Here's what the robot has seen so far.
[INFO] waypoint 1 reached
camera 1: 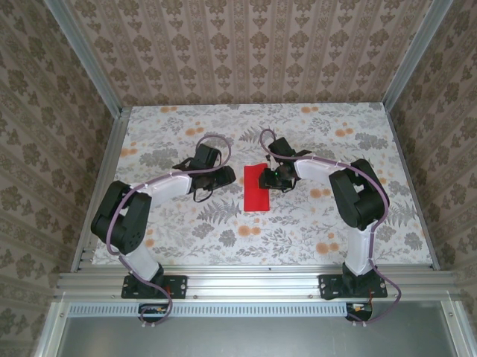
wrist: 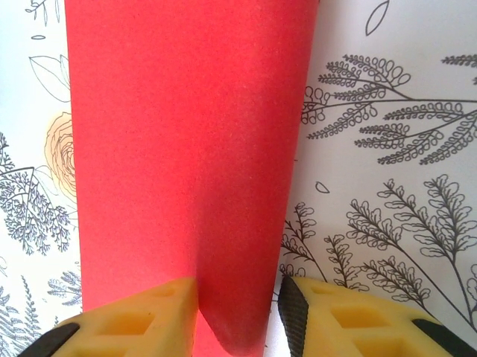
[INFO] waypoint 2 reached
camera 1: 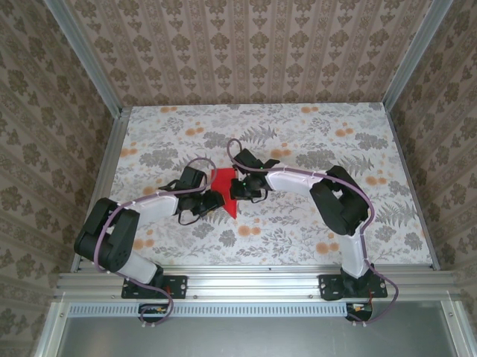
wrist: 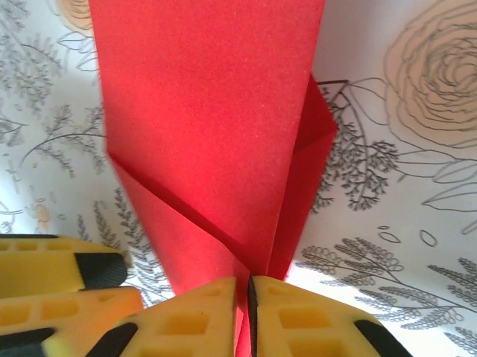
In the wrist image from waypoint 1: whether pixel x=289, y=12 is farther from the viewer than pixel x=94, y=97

no

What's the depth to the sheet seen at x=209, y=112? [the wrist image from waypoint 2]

94 millimetres or so.

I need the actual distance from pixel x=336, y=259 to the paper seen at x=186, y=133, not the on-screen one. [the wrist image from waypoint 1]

58 millimetres or so.

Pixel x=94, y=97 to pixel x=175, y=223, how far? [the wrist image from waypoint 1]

I get 54 millimetres.

